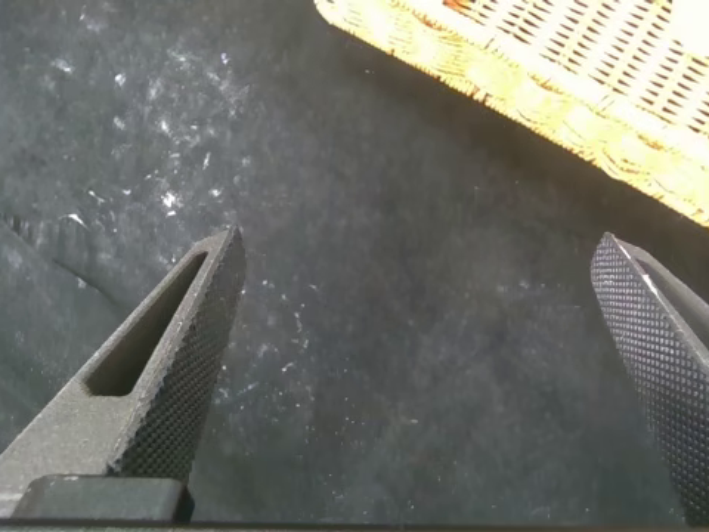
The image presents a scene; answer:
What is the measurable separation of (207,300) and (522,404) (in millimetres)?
207

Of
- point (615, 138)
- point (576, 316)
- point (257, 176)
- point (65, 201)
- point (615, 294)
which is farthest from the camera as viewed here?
point (65, 201)

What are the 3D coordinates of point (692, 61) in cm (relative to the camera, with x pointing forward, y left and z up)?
(24.7, -18.2, 11.0)

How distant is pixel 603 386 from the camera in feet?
0.812

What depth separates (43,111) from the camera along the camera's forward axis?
1.113ft

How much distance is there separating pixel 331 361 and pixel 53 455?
21.6 centimetres

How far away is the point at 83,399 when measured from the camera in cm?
7.9

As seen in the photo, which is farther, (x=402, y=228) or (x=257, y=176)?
(x=257, y=176)

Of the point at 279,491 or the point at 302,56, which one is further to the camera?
the point at 302,56

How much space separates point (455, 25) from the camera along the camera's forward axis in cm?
21.3

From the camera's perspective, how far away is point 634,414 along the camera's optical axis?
0.243 m

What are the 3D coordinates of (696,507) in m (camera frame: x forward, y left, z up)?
(0.077, -0.058, -0.041)

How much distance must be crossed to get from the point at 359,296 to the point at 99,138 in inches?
8.11

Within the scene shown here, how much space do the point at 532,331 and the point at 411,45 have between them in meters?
0.171

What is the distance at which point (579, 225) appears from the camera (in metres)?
0.257

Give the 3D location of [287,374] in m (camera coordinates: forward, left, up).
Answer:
(0.287, 0.039, -0.064)

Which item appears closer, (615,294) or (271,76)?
(615,294)

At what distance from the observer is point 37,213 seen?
0.333 m

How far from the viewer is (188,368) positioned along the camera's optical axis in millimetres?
92

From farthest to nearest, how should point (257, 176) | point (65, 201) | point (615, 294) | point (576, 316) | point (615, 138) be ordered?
point (65, 201), point (257, 176), point (576, 316), point (615, 138), point (615, 294)

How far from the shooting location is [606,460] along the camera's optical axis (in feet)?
0.801

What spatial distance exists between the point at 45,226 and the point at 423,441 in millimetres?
282

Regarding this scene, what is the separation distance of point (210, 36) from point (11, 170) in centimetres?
16.6
